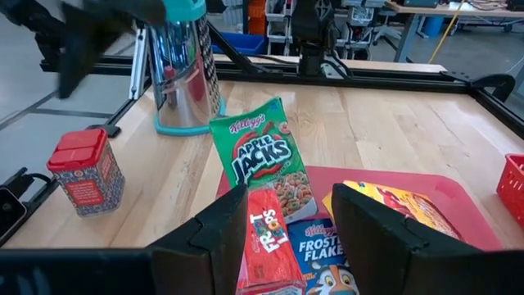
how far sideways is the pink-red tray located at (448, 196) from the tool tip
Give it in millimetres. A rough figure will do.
The sideways correction needed to align the end effector with the pink-red tray is 189 millimetres to the right.
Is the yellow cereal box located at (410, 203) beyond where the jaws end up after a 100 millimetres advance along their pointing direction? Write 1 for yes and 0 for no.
1
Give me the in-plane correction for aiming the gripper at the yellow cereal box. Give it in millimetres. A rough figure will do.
You point straight at the yellow cereal box after moving 135 millimetres to the right and 86 millimetres down.
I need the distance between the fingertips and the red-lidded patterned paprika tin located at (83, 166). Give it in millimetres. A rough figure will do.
Distance from the claw tips to the red-lidded patterned paprika tin is estimated at 253 millimetres.
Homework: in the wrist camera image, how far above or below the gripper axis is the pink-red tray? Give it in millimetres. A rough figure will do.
According to the wrist camera, the pink-red tray sits relative to the claw's center line at 92 millimetres down.
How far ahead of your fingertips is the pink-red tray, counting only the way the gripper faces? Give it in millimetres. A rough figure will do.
The along-axis distance from the fingertips to the pink-red tray works out to 153 millimetres.
